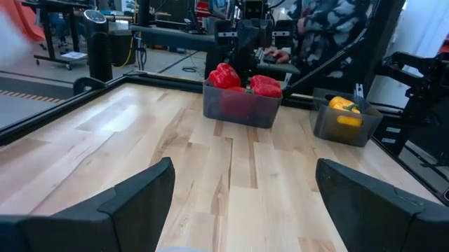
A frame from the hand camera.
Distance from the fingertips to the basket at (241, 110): 447 mm.
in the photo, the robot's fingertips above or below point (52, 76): Below.
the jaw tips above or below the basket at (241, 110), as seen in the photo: Below.
